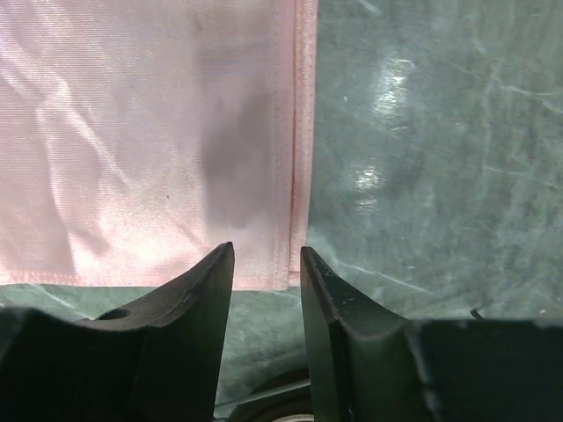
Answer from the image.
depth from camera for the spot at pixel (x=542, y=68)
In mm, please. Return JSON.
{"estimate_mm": 129}
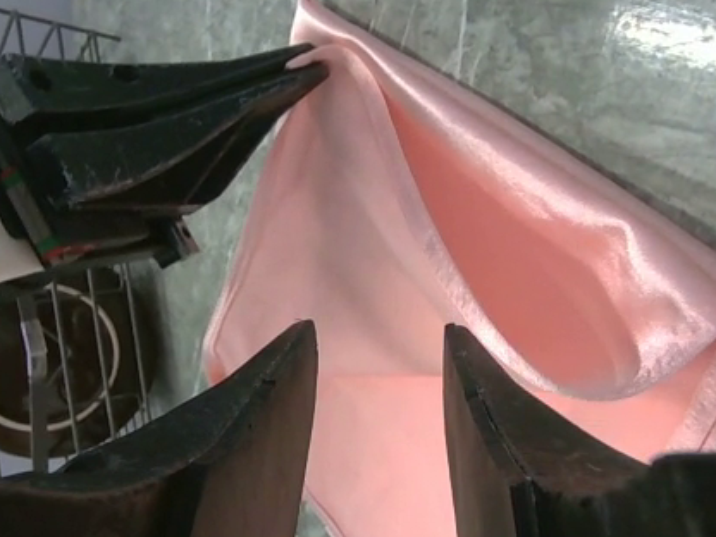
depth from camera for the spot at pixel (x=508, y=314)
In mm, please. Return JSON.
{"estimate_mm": 228}
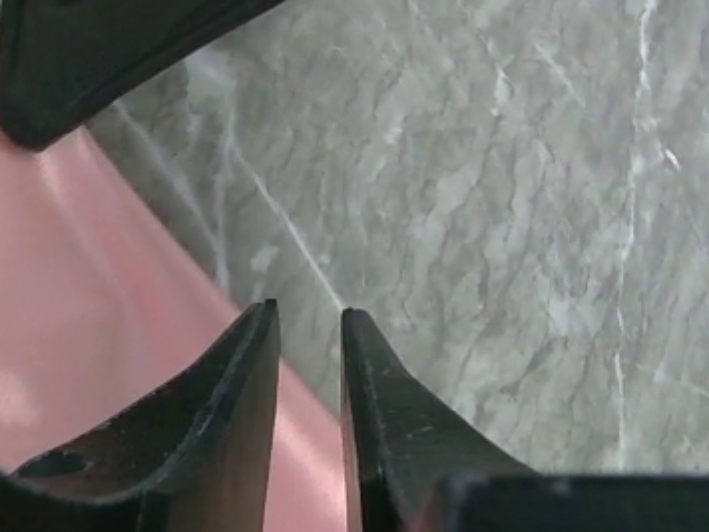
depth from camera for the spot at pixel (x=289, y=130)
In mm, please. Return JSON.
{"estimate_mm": 221}
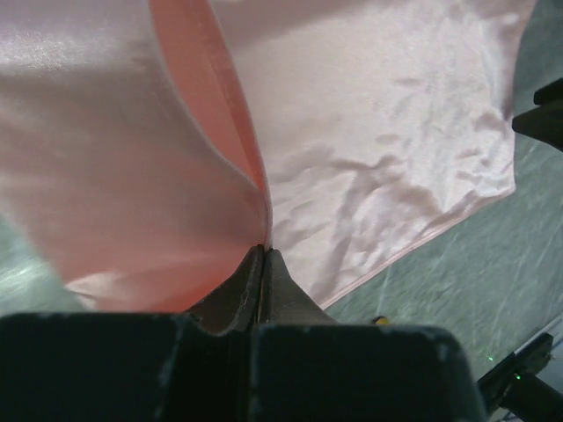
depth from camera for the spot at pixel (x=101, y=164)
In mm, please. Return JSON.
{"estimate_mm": 171}
